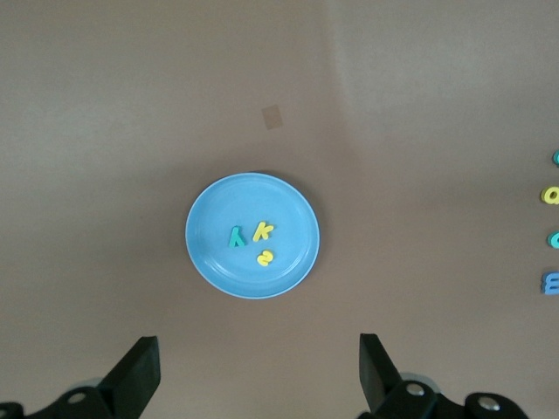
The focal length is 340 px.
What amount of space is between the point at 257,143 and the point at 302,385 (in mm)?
429

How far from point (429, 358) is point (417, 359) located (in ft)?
0.063

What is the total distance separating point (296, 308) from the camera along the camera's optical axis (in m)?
0.556

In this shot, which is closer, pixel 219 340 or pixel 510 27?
pixel 510 27

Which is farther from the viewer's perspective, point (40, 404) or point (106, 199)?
point (40, 404)

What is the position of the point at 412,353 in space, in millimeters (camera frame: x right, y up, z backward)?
(222, -238, -572)

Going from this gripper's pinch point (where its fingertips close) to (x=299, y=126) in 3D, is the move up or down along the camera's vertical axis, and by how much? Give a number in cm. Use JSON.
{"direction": "up", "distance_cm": 18.5}

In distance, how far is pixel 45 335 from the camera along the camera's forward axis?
1.937ft

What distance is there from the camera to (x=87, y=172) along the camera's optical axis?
1.659 ft

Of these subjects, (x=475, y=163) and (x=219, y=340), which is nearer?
(x=475, y=163)

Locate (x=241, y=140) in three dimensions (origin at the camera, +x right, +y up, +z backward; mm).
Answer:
(-58, 103, -484)

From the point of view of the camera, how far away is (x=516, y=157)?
18.75 inches

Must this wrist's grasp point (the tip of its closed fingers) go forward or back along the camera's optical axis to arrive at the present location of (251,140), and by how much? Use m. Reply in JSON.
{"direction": "forward", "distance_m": 0.320}

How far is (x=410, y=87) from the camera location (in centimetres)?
45.6

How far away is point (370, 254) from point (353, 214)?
71 millimetres

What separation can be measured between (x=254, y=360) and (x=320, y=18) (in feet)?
1.773

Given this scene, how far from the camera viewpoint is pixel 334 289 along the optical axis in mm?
544

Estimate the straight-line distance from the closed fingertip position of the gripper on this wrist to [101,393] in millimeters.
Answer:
73

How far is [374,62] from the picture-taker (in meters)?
0.449

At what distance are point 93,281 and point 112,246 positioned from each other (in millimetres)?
75

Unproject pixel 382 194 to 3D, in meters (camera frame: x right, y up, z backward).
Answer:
(0.147, 0.028, -0.499)

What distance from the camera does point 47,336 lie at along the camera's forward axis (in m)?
0.591

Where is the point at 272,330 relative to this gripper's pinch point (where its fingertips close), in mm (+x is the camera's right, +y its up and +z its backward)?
(-5, -135, -406)

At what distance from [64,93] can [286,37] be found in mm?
323

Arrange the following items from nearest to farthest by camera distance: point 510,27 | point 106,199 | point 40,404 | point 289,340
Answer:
point 510,27
point 106,199
point 289,340
point 40,404

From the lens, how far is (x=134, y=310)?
0.570 metres

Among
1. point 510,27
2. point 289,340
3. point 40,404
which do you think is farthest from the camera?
point 40,404
